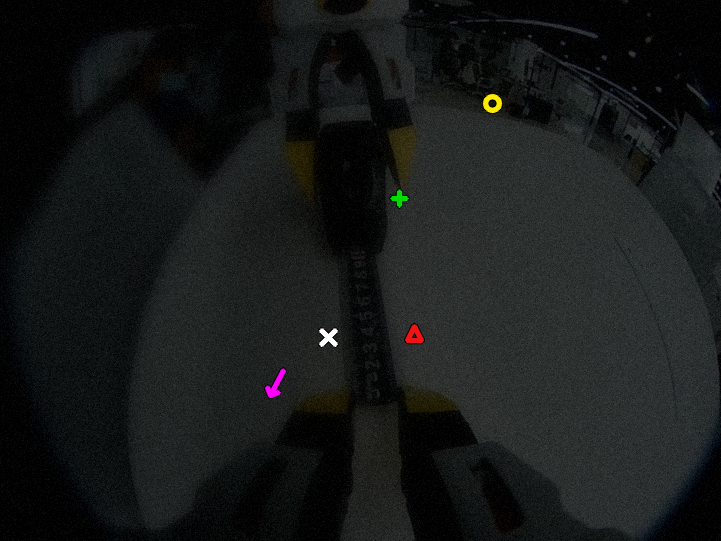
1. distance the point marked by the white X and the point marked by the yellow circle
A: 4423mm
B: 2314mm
A
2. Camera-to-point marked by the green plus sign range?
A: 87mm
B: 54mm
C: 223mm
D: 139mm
C
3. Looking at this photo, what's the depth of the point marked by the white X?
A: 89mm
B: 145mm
B
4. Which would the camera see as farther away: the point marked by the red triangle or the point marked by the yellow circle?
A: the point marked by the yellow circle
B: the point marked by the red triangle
A
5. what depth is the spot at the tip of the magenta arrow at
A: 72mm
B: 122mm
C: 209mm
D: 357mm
B
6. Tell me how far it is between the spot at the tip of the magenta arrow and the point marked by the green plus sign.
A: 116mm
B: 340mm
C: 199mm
C
